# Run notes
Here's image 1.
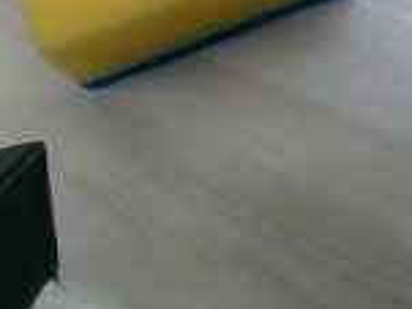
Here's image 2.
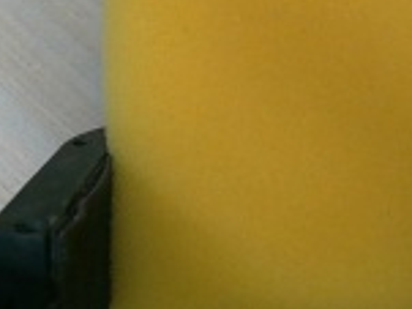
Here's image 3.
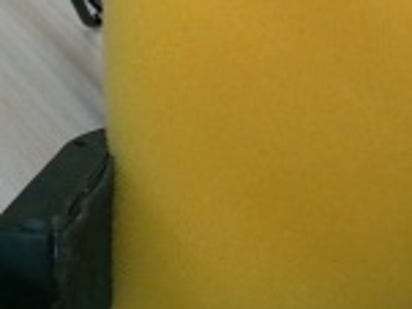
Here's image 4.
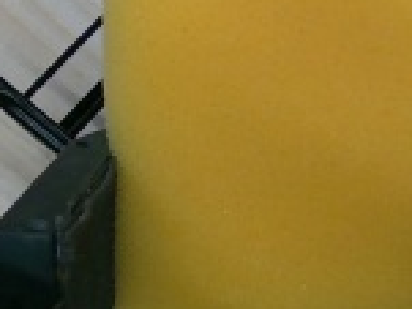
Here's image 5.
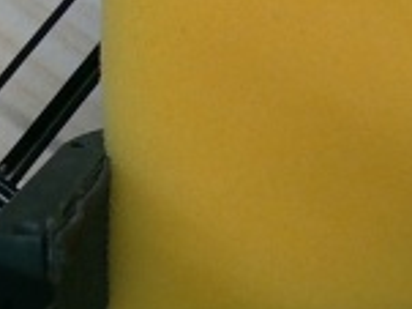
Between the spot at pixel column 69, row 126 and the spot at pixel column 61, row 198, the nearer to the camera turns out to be the spot at pixel column 61, row 198.
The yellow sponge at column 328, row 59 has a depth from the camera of 86 mm.
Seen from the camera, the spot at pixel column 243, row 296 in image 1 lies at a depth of 135 mm.
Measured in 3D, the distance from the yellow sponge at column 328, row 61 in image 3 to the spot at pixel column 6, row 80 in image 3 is 159 mm.
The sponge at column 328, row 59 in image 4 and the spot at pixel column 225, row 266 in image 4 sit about 35 mm from each other.
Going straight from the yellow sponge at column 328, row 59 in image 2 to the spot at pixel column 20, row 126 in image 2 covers 87 mm.
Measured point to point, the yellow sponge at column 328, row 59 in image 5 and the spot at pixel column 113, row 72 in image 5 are 32 mm apart.
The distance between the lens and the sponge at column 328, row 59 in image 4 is 86 mm.
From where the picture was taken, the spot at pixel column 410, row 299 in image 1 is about 131 mm away.
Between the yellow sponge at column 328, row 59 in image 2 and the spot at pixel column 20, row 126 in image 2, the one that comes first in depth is the yellow sponge at column 328, row 59 in image 2.
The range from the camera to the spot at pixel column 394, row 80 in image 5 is 85 mm.
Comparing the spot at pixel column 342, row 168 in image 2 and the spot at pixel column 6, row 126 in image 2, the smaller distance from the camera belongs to the spot at pixel column 342, row 168 in image 2.
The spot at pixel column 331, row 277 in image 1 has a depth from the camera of 133 mm.
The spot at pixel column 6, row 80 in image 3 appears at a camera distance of 217 mm.
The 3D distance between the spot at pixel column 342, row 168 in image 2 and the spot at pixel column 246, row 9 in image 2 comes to 27 mm.
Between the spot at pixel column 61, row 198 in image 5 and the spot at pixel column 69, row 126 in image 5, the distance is 95 mm.
